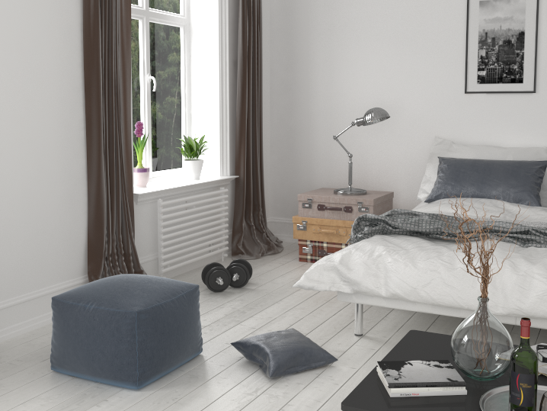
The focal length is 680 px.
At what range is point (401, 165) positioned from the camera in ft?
18.9

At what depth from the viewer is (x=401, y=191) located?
5.80 m

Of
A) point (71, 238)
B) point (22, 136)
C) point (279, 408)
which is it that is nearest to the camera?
point (279, 408)

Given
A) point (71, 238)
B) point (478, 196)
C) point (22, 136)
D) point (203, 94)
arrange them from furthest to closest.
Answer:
1. point (203, 94)
2. point (478, 196)
3. point (71, 238)
4. point (22, 136)

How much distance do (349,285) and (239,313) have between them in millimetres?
872

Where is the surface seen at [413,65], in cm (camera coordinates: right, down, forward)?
(117, -117, 560)

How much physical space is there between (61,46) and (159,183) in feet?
4.81

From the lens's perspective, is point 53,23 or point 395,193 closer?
point 53,23

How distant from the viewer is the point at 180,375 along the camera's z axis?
10.6 ft

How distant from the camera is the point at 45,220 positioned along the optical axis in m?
3.93

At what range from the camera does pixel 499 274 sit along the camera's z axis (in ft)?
10.7

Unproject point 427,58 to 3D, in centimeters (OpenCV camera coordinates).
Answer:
(128, -122, 554)

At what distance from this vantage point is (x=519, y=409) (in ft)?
6.73

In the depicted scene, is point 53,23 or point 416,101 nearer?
point 53,23

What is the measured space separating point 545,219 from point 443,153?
3.75 ft

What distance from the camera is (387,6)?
564cm

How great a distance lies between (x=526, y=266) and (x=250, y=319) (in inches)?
63.7

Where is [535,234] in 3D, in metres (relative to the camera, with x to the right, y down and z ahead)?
(1.40, 0.15, 3.59)

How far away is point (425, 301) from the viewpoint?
3379 mm

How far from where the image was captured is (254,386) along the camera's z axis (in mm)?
3095

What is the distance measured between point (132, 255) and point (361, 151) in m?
2.37

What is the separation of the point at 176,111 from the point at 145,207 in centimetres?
116

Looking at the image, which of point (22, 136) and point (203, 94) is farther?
point (203, 94)
